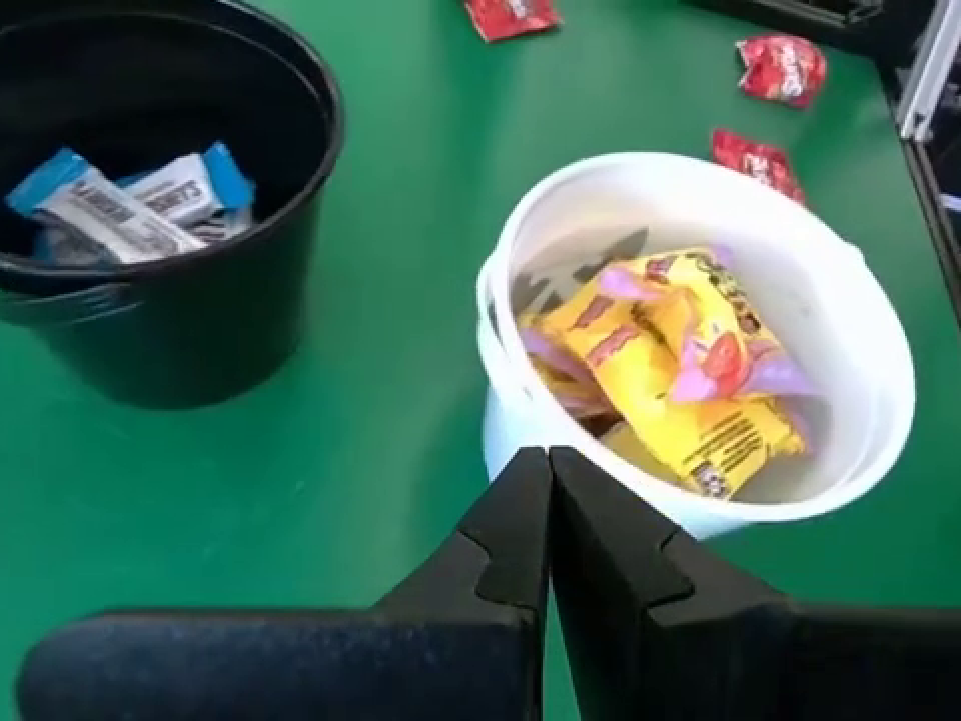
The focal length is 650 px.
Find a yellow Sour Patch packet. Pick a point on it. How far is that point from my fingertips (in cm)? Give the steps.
Where the fingertips would meet: at (553, 479), depth ≈ 11.0 cm
Yellow Sour Patch packet: at (713, 439), depth ≈ 21.7 cm
Ahead = object depth - fingertip depth = 21.7 - 11.0 = 10.7 cm
Right of the fingertips ≈ 6.4 cm
Down from the fingertips ≈ 0.6 cm
Distance = √(ahead² + right² + down²) = √(10.7² + 6.4² + 0.6²) = 12.5 cm
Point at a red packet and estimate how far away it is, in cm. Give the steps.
Position in the image: (743, 157)
Edges: (712, 139), (796, 179)
Apparent span = √((796 - 712)² + (179 - 139)²) = 93 px
Actual span ≈ 6.5 cm
Distance from the camera = focal length × actual span / apparent span = 650 × 6.5 / 93 = 45.4 cm
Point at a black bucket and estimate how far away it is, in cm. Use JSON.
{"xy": [131, 81], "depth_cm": 26.9}
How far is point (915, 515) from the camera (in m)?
0.33
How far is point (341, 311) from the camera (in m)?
0.33
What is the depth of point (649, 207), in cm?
26.8
